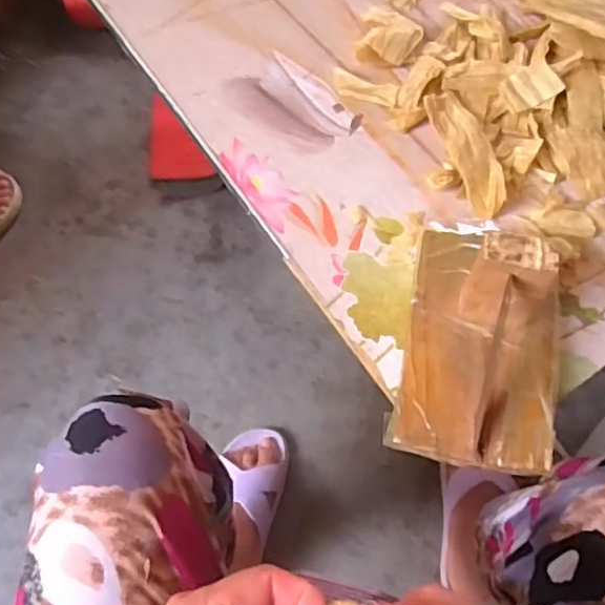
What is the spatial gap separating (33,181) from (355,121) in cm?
70.6

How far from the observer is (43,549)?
39.5 cm

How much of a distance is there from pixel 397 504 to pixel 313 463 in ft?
0.373

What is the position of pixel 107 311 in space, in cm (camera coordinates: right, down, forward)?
(-28.4, 1.2, 92.4)

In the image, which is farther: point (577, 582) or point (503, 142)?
point (503, 142)

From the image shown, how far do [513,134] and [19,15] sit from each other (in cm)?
101.2

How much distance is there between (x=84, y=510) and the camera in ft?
1.293

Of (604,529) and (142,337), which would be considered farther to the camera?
(142,337)

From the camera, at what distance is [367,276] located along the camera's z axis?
419mm

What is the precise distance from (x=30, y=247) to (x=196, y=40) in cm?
57.0

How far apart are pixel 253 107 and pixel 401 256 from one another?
0.526 feet

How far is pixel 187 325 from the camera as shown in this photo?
0.904 meters

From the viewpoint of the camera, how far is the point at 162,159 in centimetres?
101.9

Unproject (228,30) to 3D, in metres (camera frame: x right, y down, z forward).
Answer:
(-0.060, -0.218, 0.498)

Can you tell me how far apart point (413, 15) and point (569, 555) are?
0.402 m

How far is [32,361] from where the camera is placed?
0.909m

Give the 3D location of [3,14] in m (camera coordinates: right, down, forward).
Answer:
(-0.527, -0.508, 1.079)

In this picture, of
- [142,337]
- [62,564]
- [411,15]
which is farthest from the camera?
[142,337]

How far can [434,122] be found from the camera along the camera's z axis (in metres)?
0.448

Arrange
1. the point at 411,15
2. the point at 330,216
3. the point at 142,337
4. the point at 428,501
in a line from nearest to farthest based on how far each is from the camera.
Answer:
1. the point at 330,216
2. the point at 411,15
3. the point at 428,501
4. the point at 142,337

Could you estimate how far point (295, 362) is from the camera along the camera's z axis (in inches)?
36.09

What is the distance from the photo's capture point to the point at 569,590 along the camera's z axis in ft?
1.294

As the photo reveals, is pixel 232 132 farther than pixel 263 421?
No
